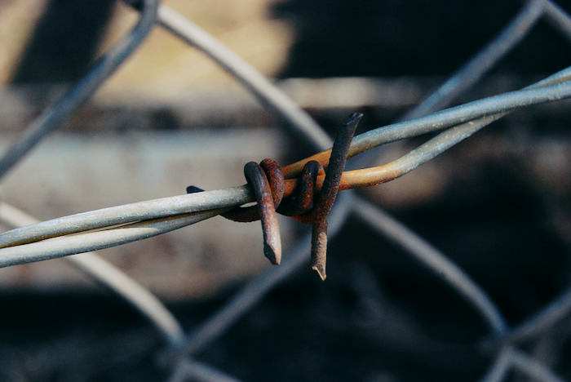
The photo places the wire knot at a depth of 80 mm.
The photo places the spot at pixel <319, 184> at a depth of 81 mm.
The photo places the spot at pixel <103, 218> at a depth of 80 mm.
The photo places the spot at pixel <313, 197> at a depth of 81 mm.
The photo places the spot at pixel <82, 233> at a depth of 82 mm.
